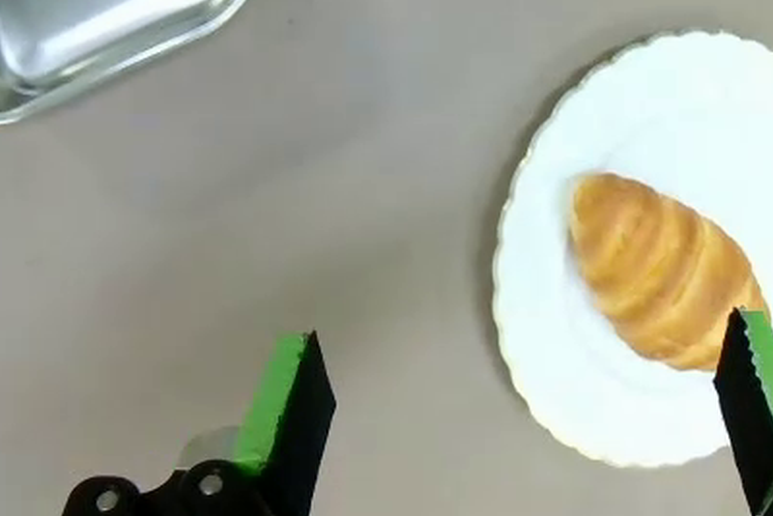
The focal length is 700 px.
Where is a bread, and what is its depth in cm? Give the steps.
Location: (663, 265)
Opposite edges: (605, 318), (700, 213)
Apparent span = sqrt((700 - 605)^2 + (318 - 213)^2) = 142 px
True span ≈ 6.4 cm
Distance = focal length * true span / apparent span = 700 * 6.4 / 142 = 31.5 cm
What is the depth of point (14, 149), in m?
0.242
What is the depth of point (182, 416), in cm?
27.2
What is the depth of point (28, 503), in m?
0.250
